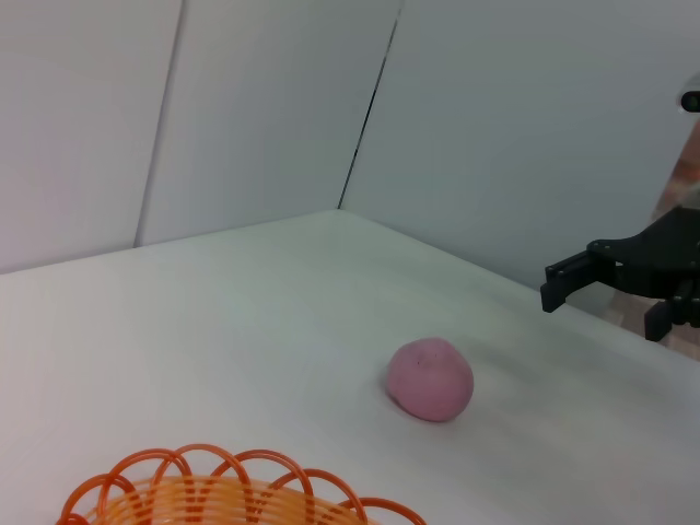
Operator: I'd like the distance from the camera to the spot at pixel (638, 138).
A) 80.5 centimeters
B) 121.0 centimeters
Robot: A
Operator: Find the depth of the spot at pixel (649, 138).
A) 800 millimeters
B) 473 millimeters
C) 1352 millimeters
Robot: A
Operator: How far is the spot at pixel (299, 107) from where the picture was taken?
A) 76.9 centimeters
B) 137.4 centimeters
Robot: A
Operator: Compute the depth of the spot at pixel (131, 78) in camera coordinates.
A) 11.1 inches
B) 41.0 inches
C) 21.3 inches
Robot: C
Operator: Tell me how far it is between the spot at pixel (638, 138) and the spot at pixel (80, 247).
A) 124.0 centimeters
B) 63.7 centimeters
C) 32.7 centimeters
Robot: B
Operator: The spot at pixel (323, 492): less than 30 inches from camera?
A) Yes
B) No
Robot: A
